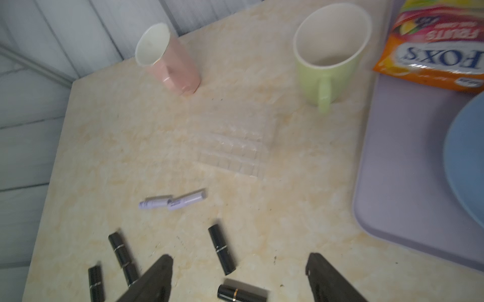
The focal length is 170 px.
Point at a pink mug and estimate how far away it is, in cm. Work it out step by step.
Position in the image: (157, 40)
Opposite edges: (153, 75), (185, 49)
Size in pixels = sqrt((185 - 153)^2 + (75 - 49)^2) = 41 px
True size ≈ 7.7 cm
Distance = focal length * true size / size in pixels = 170 * 7.7 / 41 = 31.9 cm
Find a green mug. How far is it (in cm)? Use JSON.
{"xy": [331, 37], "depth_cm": 23.3}
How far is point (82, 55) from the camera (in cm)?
53.0
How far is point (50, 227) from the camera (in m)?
0.486
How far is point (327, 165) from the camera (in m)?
0.264
